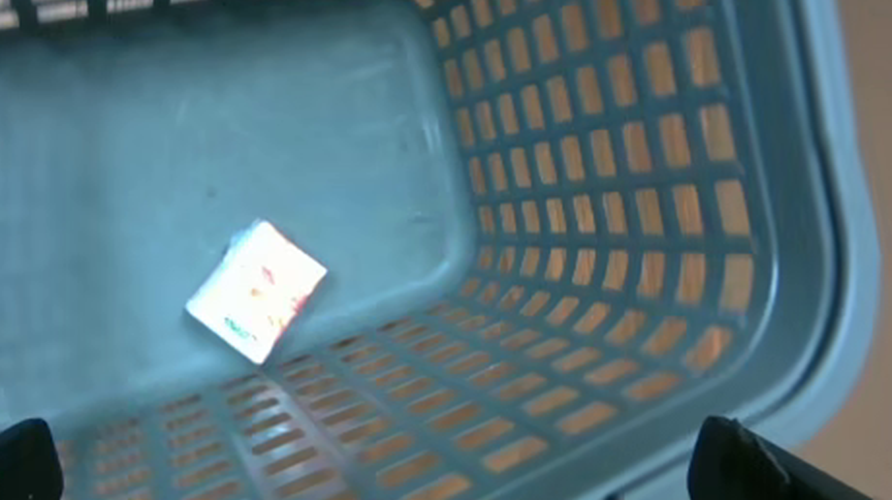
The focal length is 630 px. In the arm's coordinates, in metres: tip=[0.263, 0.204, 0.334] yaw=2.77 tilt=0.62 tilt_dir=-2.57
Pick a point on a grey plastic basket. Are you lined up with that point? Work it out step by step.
Grey plastic basket: pixel (485, 76)
Going straight down, the gripper lands at: (176, 298)
Error right in the picture ≈ 0.185 m
Error up in the picture ≈ 0.146 m
Picture right, in the arm's axes = (cos(yaw), sin(yaw)) = (cos(2.77), sin(2.77)) = (-0.932, 0.363)
Picture up, in the arm's axes = (-sin(yaw), cos(yaw)) = (-0.363, -0.932)
Move = error right × picture right + error up × picture up = 0.185 × (-0.932, 0.363) + 0.146 × (-0.363, -0.932) = (-0.225, -0.069) m
New position = tip + move = (0.263, 0.204) + (-0.225, -0.069) = (0.038, 0.135) m
Length of the move = √((-0.225)² + (-0.069)²) = 0.235 m
Lined up (within 0.02 m)? 0.235 ≥ 0.02, so no
